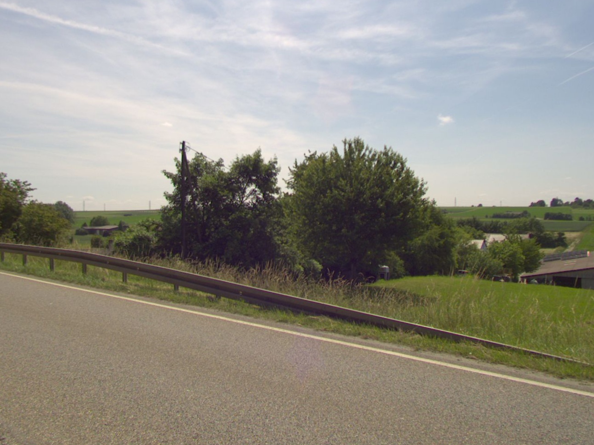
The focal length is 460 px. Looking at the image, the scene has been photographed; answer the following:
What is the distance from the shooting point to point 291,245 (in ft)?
111

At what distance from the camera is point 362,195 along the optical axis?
24.6m

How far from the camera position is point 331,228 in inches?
967

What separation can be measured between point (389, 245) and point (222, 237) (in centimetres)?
1248

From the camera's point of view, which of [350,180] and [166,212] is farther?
[166,212]

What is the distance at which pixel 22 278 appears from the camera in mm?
11954

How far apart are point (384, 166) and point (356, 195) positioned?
7.90ft

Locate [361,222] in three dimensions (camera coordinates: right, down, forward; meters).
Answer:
(3.23, -0.02, 23.52)

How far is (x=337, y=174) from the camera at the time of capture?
2491 cm

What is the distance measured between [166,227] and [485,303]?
73.1 feet

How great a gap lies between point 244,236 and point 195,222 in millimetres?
6017

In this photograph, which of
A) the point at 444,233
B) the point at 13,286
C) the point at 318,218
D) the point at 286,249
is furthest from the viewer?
the point at 444,233

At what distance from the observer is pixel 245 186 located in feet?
112

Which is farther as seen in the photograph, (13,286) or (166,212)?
(166,212)

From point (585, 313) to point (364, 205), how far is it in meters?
10.3

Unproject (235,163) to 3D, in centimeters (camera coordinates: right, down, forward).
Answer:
(-475, -446, 3493)

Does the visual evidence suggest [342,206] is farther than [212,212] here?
No

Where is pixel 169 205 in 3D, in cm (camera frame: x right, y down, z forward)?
(-1010, -134, 3589)

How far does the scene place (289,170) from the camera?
53940 mm

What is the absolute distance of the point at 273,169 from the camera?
35.7 metres

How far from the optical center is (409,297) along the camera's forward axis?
82.2ft

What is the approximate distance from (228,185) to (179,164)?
4.54 meters

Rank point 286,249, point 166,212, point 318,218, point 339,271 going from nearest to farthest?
1. point 318,218
2. point 286,249
3. point 166,212
4. point 339,271
